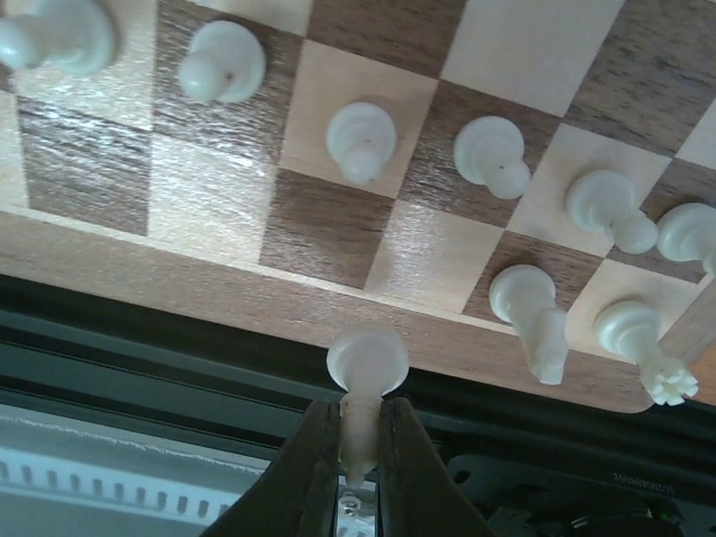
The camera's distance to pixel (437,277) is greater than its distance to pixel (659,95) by 1 in.
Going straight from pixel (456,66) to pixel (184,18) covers 2 in.
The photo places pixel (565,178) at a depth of 4 in.
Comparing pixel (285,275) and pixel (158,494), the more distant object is pixel (158,494).
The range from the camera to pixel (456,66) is 4 in.
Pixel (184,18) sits 4 in from the camera.
